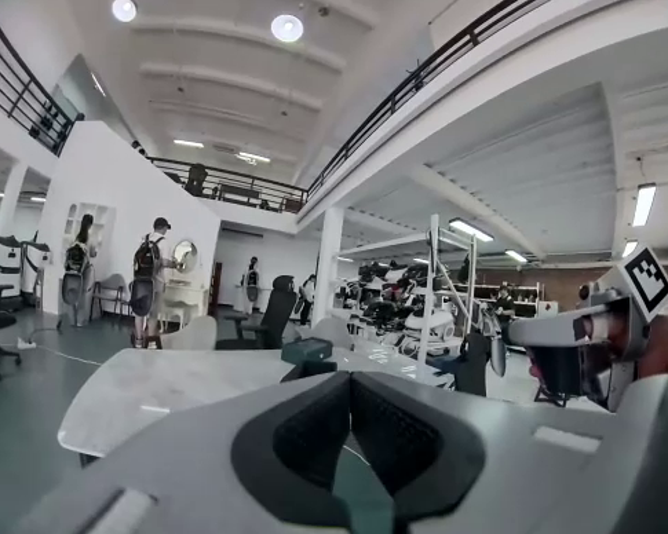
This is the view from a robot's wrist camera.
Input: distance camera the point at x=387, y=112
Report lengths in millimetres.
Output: Approx. 2472 millimetres
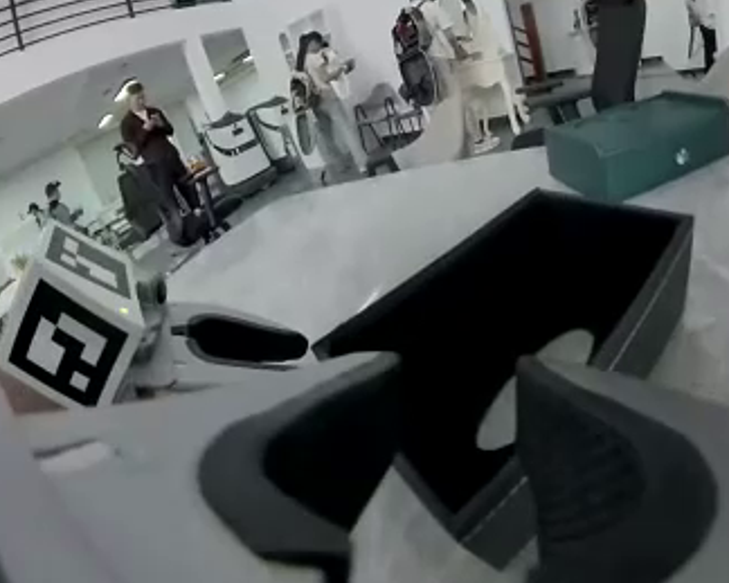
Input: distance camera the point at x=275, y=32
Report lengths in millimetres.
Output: Approx. 3793 millimetres
